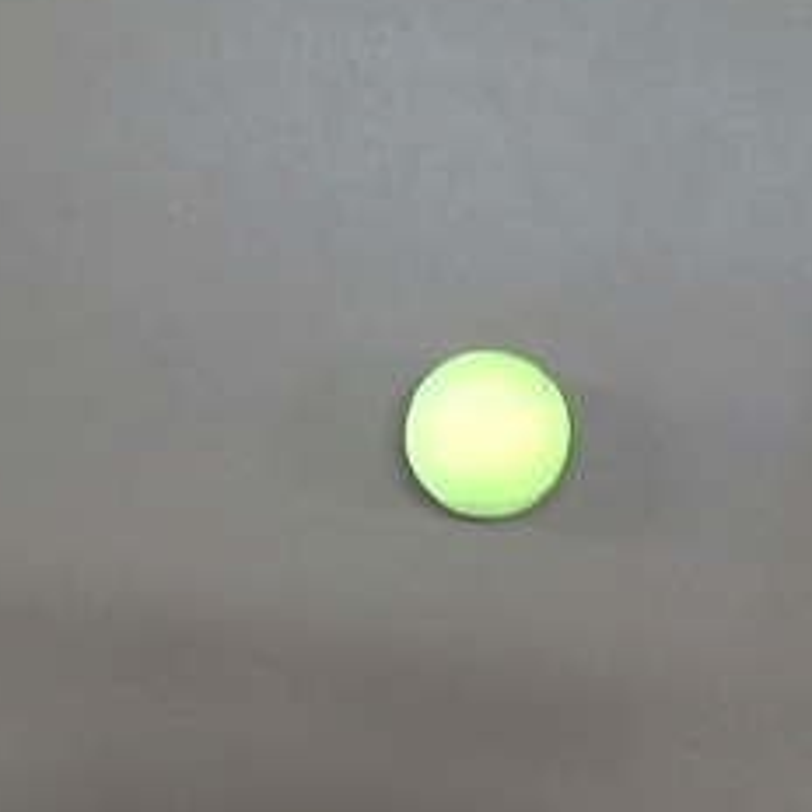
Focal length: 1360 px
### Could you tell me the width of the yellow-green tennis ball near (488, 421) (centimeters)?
6.3 cm.

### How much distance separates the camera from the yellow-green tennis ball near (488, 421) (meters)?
0.527 m.

